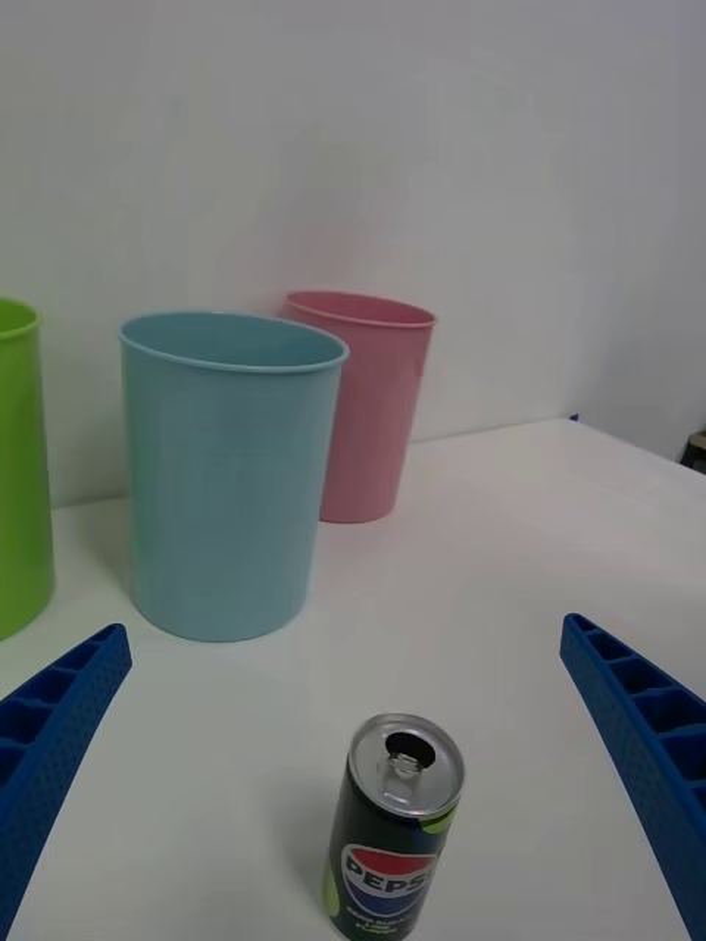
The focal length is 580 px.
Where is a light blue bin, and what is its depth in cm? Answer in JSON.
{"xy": [227, 472], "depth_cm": 38.4}
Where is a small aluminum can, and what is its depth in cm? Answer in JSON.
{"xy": [394, 843], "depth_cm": 24.1}
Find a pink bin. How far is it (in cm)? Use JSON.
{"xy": [366, 400], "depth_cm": 57.6}
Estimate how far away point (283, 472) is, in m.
0.40
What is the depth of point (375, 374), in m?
0.56
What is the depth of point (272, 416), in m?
0.37
